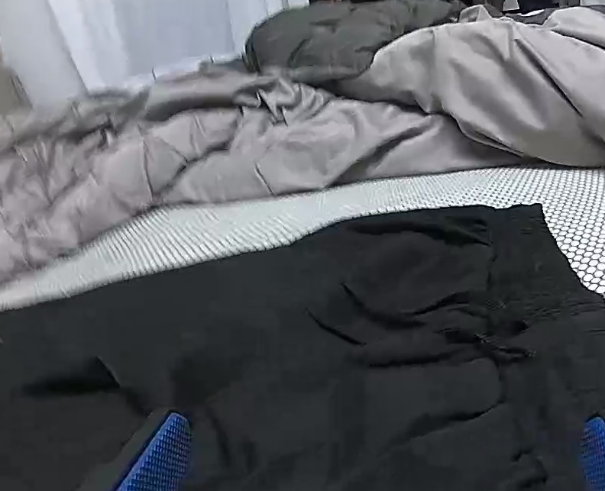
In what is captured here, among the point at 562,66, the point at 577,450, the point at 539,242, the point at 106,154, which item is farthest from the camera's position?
the point at 106,154

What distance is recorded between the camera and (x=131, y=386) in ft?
0.930

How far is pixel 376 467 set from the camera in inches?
7.80

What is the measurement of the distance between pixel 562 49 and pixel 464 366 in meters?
0.481

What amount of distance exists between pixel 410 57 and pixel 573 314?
1.737 feet

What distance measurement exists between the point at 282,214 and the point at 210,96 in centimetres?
35.8

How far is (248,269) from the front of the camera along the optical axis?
48.5cm

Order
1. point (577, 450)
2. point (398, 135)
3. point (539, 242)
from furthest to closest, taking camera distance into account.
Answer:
point (398, 135) > point (539, 242) > point (577, 450)

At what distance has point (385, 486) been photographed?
18.6cm

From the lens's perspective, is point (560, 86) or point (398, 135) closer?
point (560, 86)

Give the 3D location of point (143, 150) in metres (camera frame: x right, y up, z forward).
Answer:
(-0.318, 0.189, 0.880)

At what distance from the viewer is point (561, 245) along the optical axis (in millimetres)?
378

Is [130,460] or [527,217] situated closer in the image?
[130,460]

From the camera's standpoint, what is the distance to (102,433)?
283mm

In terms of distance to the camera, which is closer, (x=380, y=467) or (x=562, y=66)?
(x=380, y=467)

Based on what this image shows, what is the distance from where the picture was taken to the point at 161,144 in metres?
0.874

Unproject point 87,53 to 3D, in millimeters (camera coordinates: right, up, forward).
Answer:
(-1018, 883, 1868)

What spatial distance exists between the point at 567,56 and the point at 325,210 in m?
0.387

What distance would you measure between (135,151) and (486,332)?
2.628 ft

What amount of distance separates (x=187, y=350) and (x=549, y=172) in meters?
0.495

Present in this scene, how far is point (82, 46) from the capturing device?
1.851 m

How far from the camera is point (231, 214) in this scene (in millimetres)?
741

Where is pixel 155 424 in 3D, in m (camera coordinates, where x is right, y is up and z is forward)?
(-0.036, -0.041, 0.102)
